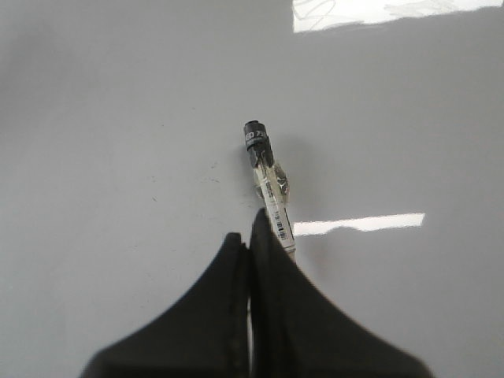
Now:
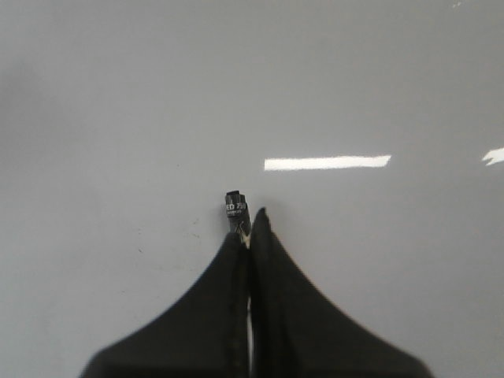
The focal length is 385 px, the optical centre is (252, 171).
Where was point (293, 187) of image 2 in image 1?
[318, 122]
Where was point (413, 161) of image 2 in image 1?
[450, 84]
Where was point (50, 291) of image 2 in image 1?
[55, 250]
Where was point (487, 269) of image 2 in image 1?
out of view
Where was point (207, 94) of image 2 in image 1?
[220, 36]
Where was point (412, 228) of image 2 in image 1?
[460, 157]
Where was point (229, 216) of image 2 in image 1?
[249, 146]
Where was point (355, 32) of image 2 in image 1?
out of view
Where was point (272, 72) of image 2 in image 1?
[286, 11]
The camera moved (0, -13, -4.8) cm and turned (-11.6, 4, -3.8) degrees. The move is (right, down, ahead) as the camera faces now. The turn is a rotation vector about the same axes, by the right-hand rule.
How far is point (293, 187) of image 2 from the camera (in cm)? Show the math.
In image 1: (318, 122)
Lens distortion: small
Without the rotation = (318, 122) rotated by (11.6, -4, 3.8) degrees = (299, 44)
Disparity in y = 44 - 187 = -143 px
Pixels from centre = 44 - 171 = -127 px
Depth = (focal length * move down - pixels from centre * move ahead) / disparity = (385 * (-13) - (-127) * (-4.8)) / (-143) = (-5005 - 609.6) / (-143) = -5614.6 / (-143) = 39.3 cm
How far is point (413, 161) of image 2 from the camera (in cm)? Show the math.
In image 1: (450, 84)
Lens distortion: small
Without the rotation = (450, 84) rotated by (11.6, -4, 3.8) degrees = (437, 15)
Disparity in y = 15 - 161 = -146 px
Pixels from centre = 15 - 171 = -156 px
Depth = (focal length * move down - pixels from centre * move ahead) / disparity = (385 * (-13) - (-156) * (-4.8)) / (-146) = (-5005 - 748.8) / (-146) = -5753.8 / (-146) = 39.4 cm
